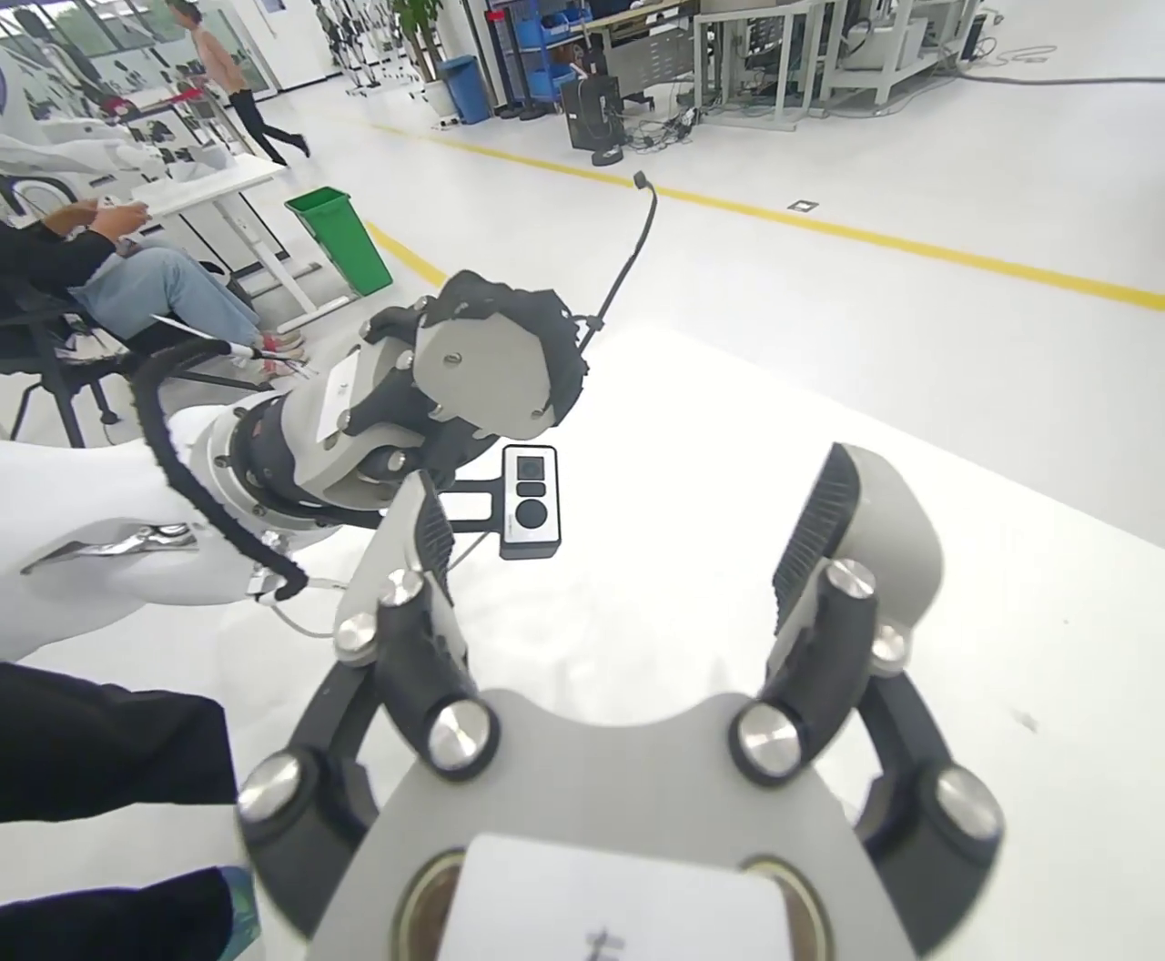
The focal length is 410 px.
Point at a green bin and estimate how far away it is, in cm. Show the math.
Pixel: (325, 211)
Edge pixels: (326, 252), (361, 223)
Apparent size = √((361 − 326)² + (252 − 223)²) = 45 px
Actual size ≈ 22.7 cm
Depth = focal length × actual size / apparent size = 410 × 22.7 / 45 = 206.8 cm
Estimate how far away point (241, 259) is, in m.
2.359
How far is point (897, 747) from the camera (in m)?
0.065
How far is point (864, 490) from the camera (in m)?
0.078
